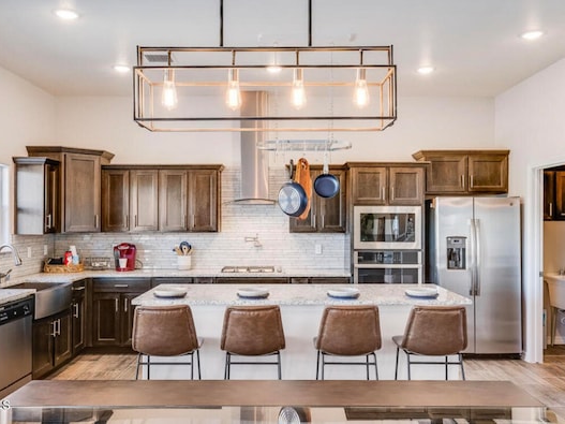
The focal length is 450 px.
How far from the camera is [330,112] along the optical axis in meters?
5.79

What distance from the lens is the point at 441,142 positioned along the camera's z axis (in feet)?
19.3

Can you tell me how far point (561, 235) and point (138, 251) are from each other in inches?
209

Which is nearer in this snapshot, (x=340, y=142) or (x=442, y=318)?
(x=442, y=318)

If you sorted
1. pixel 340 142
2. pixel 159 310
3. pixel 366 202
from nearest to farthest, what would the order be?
pixel 159 310 → pixel 340 142 → pixel 366 202

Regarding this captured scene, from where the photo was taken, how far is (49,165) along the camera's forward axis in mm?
5028

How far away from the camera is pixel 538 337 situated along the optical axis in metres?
5.00

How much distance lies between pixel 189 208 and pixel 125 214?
2.54 ft

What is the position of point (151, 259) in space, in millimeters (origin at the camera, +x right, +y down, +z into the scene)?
(-1694, 611, 5846)

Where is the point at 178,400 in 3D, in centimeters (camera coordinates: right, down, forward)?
(-38, 69, 165)

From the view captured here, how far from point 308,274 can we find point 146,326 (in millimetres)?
2592

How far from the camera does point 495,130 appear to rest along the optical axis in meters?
5.86

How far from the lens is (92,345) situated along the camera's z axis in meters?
5.15

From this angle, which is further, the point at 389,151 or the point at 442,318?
the point at 389,151

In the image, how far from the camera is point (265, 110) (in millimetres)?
5578

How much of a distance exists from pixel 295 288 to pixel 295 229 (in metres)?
1.62

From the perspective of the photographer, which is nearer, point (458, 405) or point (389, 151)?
point (458, 405)

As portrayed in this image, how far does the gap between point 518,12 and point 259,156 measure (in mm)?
3078

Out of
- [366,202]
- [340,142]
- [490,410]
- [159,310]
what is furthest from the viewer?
[366,202]

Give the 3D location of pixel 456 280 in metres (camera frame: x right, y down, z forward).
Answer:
(1.94, 0.77, 5.04)

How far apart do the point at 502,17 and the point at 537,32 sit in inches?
19.8

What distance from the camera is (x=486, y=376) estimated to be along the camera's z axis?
4463 mm

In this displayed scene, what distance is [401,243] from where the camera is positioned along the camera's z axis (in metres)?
5.18
